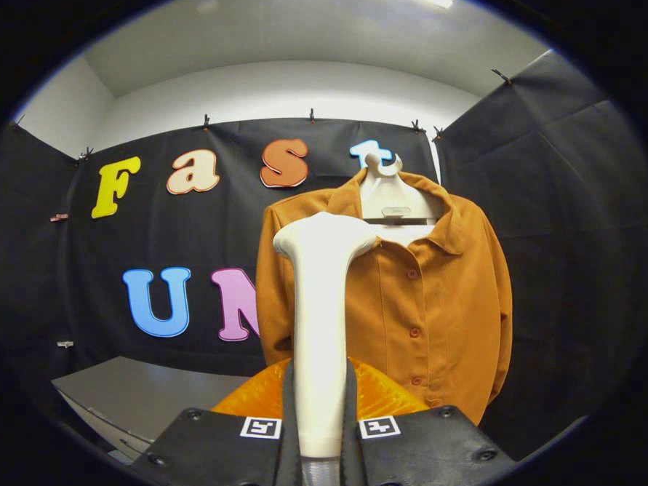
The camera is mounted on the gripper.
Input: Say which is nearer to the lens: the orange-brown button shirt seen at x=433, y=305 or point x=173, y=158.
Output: orange-brown button shirt seen at x=433, y=305
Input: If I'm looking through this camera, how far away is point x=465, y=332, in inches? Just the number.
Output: 11.9
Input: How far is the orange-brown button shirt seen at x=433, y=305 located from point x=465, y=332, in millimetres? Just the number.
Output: 84
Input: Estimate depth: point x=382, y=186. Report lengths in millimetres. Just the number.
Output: 374
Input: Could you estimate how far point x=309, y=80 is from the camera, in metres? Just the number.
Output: 1.077
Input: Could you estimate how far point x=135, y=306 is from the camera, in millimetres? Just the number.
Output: 665
